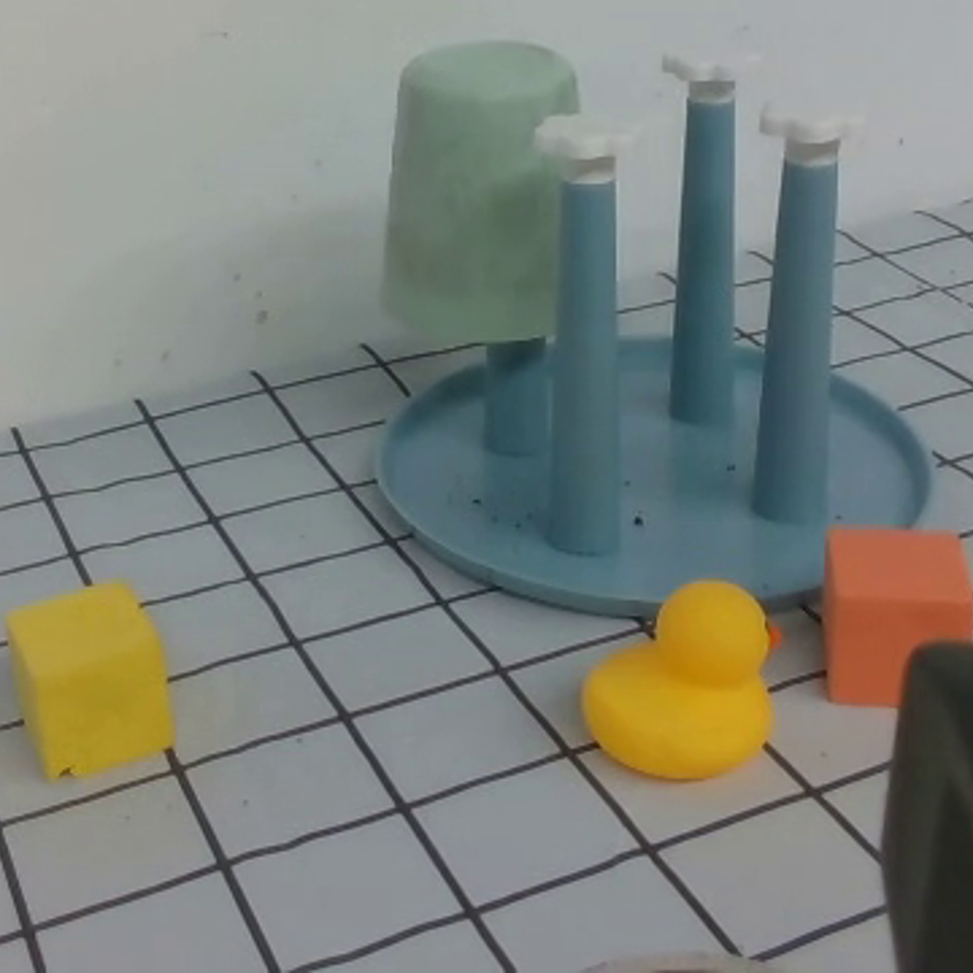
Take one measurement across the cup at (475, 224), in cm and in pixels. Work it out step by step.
Physical size ~ 10.4 cm
Opposite edges: (464, 341), (494, 40)
Apparent size = sqrt((494 - 464)**2 + (341 - 40)**2) = 302 px
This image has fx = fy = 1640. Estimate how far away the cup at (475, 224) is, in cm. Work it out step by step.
Distance from the camera = focal length * physical size / apparent size = 1640 * 10.4 / 302 = 56.5 cm
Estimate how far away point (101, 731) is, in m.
0.431
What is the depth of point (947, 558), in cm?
45.8
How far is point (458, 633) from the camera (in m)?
0.488
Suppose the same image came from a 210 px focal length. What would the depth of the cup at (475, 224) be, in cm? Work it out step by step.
Distance from the camera = focal length * physical size / apparent size = 210 * 10.4 / 302 = 7.2 cm
